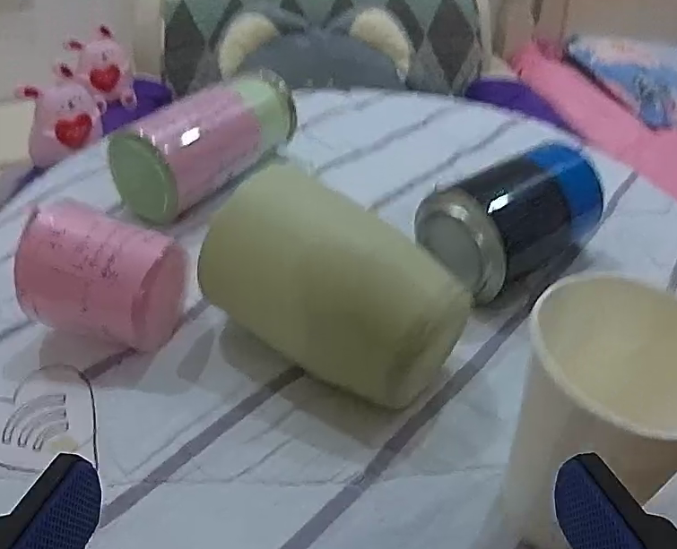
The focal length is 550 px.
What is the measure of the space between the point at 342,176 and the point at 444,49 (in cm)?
80.2

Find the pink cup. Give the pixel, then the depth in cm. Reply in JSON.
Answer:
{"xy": [96, 276], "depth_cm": 22.6}

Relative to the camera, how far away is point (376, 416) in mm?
231

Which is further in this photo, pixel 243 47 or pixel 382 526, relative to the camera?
pixel 243 47

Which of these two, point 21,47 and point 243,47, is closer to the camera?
point 243,47

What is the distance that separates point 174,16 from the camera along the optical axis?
1011 mm

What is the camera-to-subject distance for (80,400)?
226mm

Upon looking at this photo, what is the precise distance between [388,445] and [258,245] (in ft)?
0.320

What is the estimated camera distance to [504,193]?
0.275 meters

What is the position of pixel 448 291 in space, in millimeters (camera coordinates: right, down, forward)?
(43, 6, 214)

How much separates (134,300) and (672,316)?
21.4 cm

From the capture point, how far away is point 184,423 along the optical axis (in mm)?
222

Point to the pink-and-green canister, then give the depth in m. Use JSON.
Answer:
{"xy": [204, 150], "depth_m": 0.335}

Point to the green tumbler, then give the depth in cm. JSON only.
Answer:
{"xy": [326, 286], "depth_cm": 21.3}

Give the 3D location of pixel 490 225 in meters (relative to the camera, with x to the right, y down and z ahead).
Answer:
(0.074, -0.024, 0.262)

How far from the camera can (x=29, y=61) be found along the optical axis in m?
1.196

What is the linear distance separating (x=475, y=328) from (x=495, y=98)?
2.686 feet

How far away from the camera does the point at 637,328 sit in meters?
0.176

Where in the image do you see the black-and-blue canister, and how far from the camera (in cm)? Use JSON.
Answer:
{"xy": [515, 229], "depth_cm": 26.8}

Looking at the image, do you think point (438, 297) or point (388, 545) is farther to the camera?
point (438, 297)

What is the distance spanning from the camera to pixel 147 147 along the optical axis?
1.025ft
